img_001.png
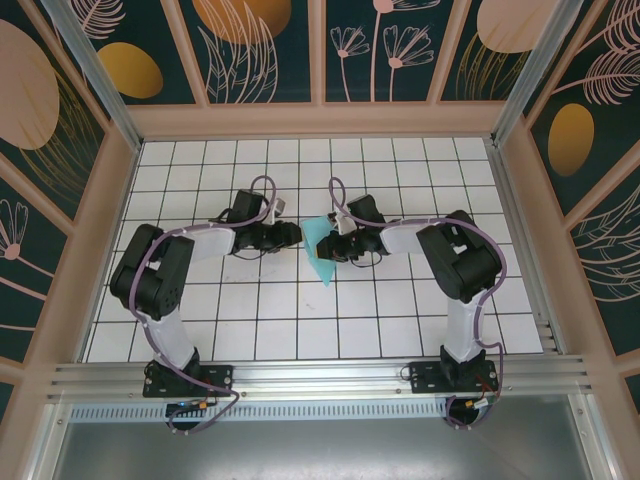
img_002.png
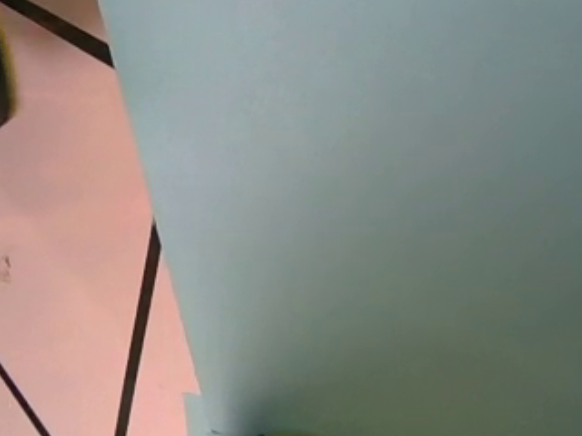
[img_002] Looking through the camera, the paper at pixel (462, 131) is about 80 millimetres away.
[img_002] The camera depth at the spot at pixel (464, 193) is 81 millimetres.
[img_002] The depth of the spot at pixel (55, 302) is 166 millimetres.
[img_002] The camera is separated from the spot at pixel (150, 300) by 136 millimetres.
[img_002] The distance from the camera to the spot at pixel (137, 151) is 134 millimetres.
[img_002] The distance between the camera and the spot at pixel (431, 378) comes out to 86 millimetres.
